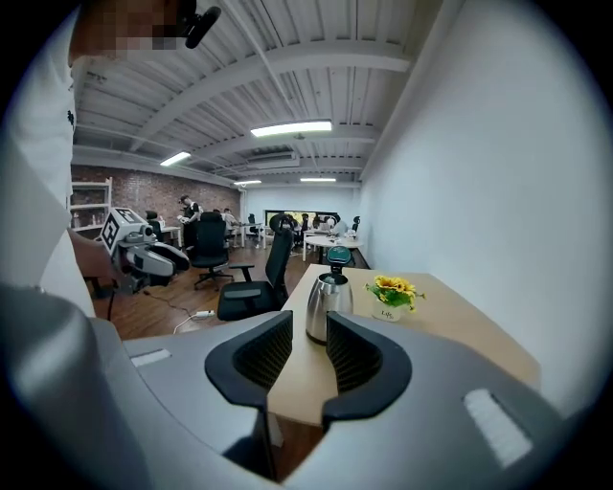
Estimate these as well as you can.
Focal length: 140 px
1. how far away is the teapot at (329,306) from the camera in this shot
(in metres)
roughly 0.37 m
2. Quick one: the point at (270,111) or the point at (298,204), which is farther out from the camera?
the point at (298,204)
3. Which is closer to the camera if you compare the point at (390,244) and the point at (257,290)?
the point at (257,290)
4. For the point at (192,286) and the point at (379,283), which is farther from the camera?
the point at (192,286)
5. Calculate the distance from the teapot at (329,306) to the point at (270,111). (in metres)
roughly 3.13 m
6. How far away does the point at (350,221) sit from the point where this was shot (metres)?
roughly 5.62 m
